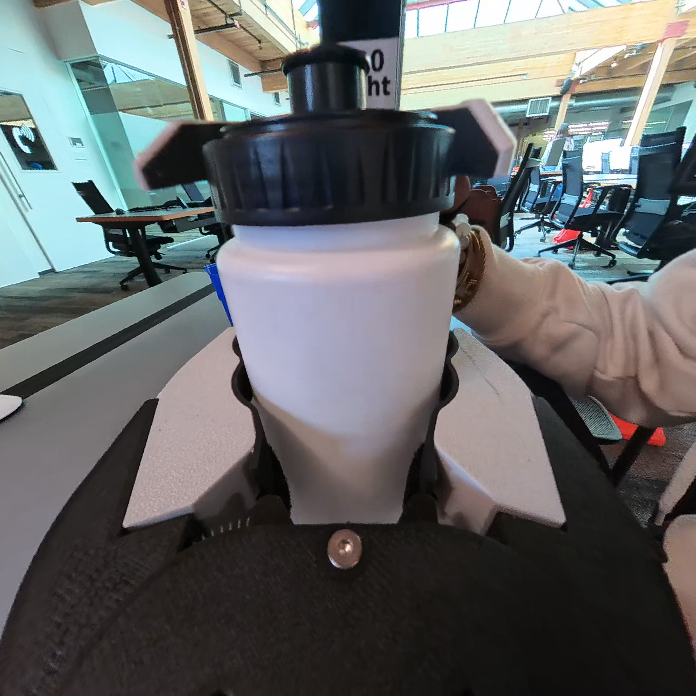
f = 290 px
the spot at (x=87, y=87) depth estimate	4013 mm
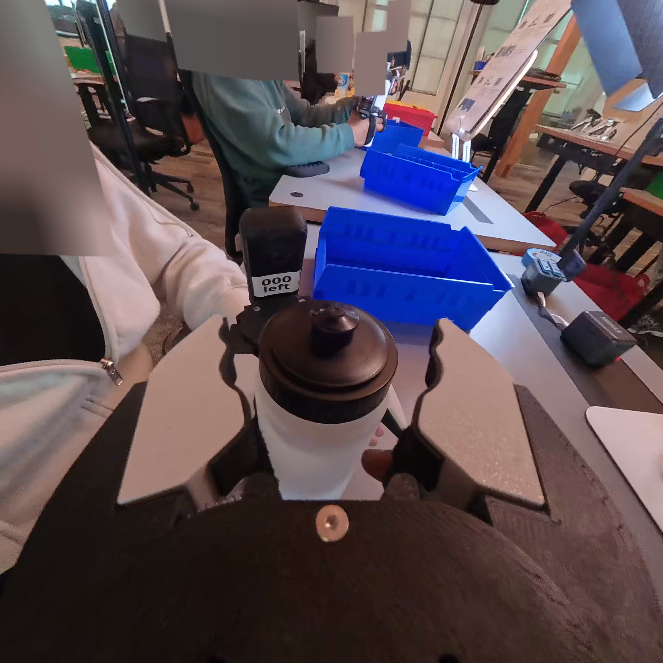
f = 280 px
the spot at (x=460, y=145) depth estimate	1066 mm
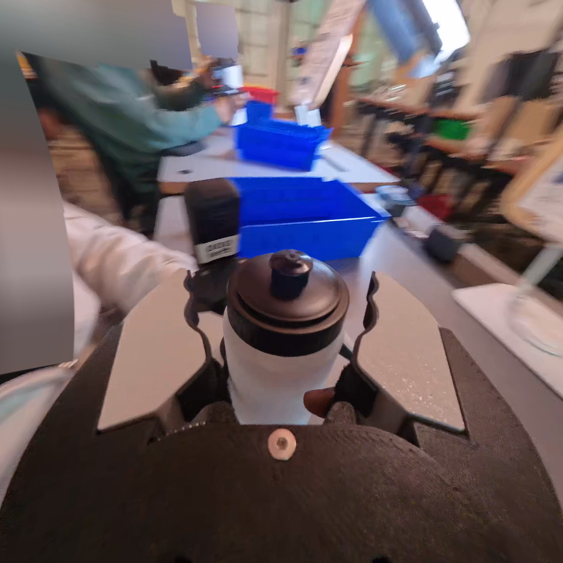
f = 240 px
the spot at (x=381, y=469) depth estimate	47 mm
